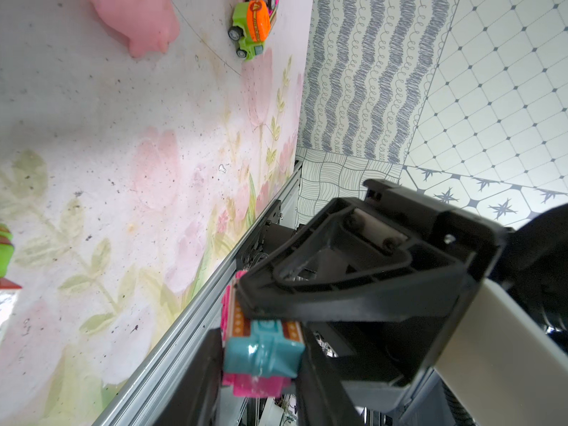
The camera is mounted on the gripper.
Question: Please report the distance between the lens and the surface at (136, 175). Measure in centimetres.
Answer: Approximately 16.7cm.

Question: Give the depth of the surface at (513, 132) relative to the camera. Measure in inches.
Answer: Approximately 21.5in.

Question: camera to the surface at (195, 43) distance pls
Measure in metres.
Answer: Approximately 0.194m.

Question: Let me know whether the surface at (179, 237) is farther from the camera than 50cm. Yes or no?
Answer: No.

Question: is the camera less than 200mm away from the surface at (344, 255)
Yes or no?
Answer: Yes.

